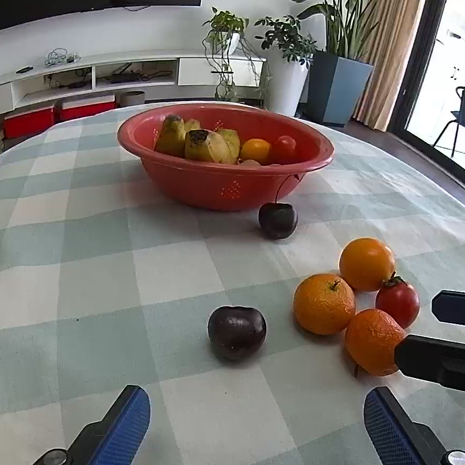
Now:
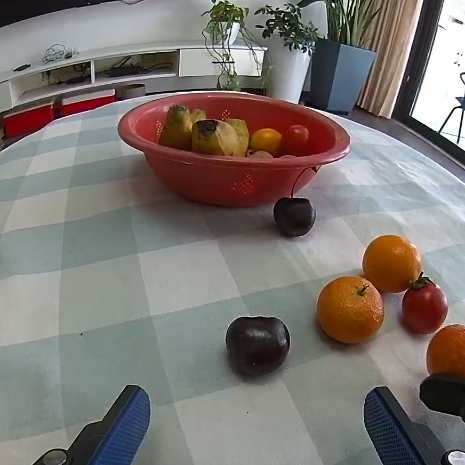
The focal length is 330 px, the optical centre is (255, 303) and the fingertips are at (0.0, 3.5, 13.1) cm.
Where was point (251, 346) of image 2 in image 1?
[230, 332]
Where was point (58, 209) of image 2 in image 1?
[60, 208]
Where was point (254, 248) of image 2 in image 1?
[239, 249]
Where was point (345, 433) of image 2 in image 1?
[318, 417]
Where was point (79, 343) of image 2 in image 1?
[75, 327]
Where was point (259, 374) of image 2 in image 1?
[238, 359]
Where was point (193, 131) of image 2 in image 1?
[186, 139]
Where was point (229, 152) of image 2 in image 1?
[218, 159]
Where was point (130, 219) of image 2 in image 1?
[126, 219]
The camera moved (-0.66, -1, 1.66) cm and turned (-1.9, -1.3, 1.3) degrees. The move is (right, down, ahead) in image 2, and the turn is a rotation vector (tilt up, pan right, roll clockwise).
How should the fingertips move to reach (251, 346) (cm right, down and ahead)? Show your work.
Match in image 1: (230, 332)
Lens distortion: small
Corrected for the turn = (230, 332) rotated by (1.9, 1.3, -1.3) degrees = (238, 321)
Disparity in y = 321 − 346 = -25 px
Pixels from centre = 321 − 303 = 18 px
Depth = (focal length × move down − pixels from centre × move ahead) ÷ disparity = (330 × (-1) − 18 × 1.66) ÷ (-25) = (-330 − 29.88) ÷ (-25) = -359.88 ÷ (-25) = 14.4 cm
Right of the camera = (x − centre x) × depth ÷ focal length = (251 − 255) × 14.4 ÷ 330 = -0.2 cm
Down from the camera = (y − centre y) × depth ÷ focal length = (346 − 303) × 14.4 ÷ 330 = 1.9 cm
Offset = (right, down, depth) − fingertips = (-0.2, 1.9, 14.4) − (0.0, 3.5, 13.1) = (-0.2, -1.6, 1.3) cm
Between the fingers? no
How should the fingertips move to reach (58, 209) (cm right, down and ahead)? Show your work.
Match in image 1: (60, 208)
Lens distortion: too large to triangulate
Depth by eye ≈ 22.6 cm
Right of the camera ≈ -16.0 cm
Down from the camera ≈ -7.7 cm
Offset = (right, down, depth) − fingertips = (-16.0, -7.7, 22.6) − (0.0, 3.5, 13.1) = (-16.0, -11.2, 9.5) cm
Between the fingers? no
